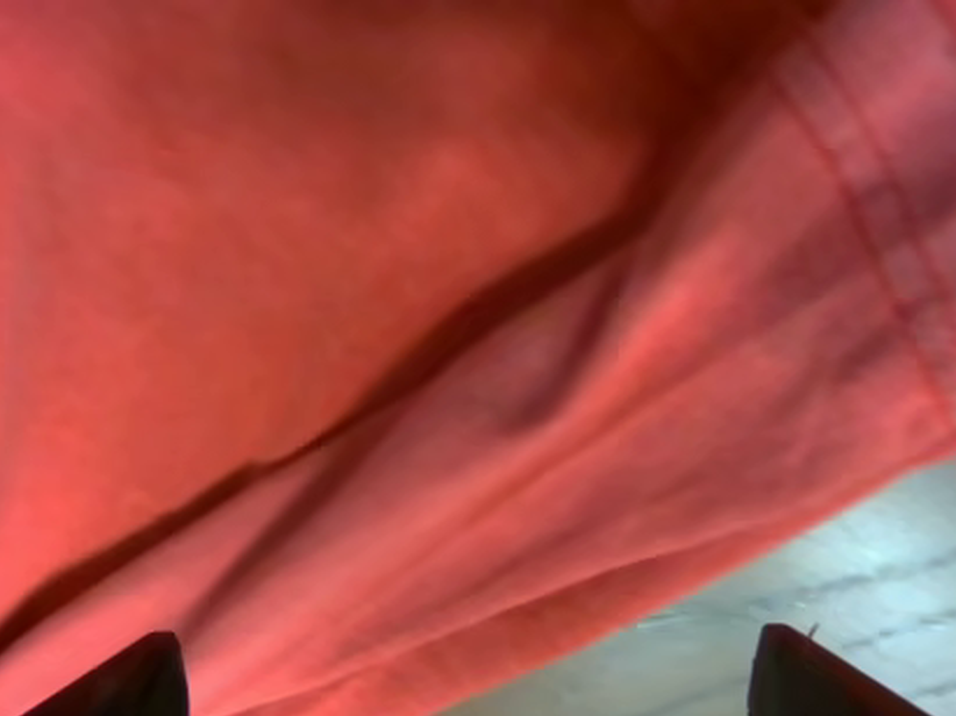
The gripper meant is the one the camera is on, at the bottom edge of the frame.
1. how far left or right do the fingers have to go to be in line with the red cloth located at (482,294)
right: 4 mm
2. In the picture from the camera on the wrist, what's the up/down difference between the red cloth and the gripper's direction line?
up: 30 mm
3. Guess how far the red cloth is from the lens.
154 mm
